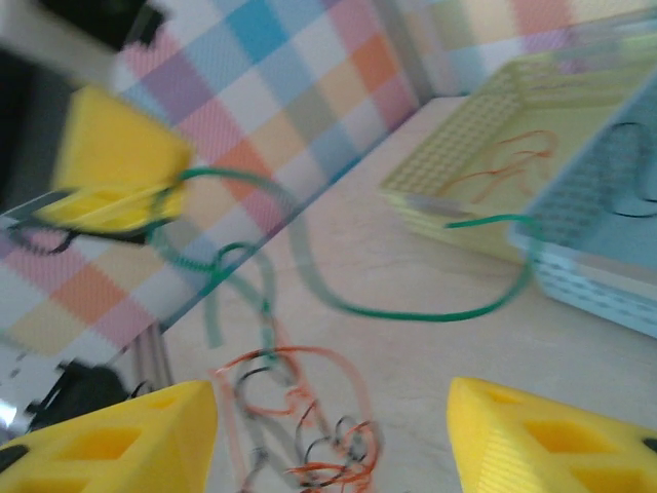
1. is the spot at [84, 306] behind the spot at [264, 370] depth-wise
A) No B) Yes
B)
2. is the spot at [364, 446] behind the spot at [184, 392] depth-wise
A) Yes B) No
A)
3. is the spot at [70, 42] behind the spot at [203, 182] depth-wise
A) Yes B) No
B)
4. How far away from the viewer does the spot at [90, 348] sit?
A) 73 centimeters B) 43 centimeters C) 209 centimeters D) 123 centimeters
A)
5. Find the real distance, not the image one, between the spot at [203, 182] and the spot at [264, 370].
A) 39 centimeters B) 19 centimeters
A)
